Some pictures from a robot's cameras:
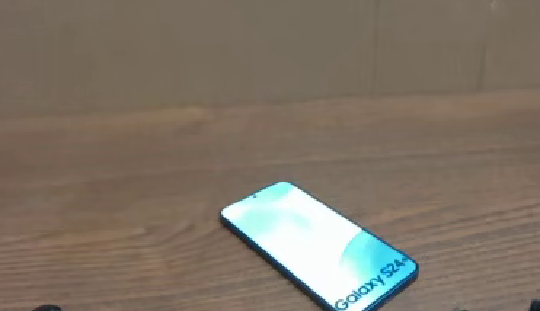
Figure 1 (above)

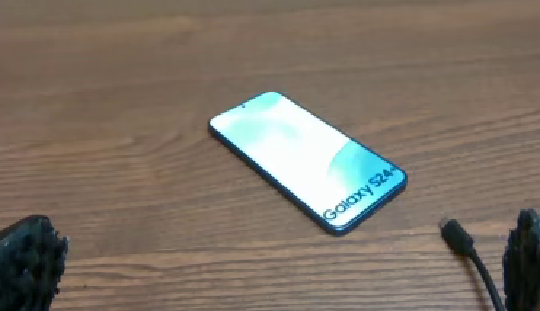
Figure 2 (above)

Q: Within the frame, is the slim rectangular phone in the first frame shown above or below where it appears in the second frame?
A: below
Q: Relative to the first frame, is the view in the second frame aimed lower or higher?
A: lower
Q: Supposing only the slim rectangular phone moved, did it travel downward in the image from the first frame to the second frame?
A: no
